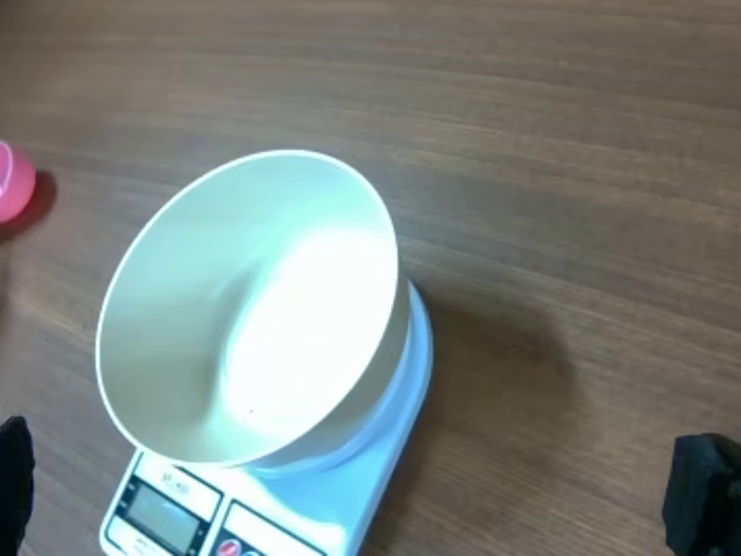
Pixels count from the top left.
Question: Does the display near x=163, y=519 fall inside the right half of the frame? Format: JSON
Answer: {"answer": "no"}

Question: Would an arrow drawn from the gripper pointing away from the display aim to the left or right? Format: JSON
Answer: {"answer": "right"}

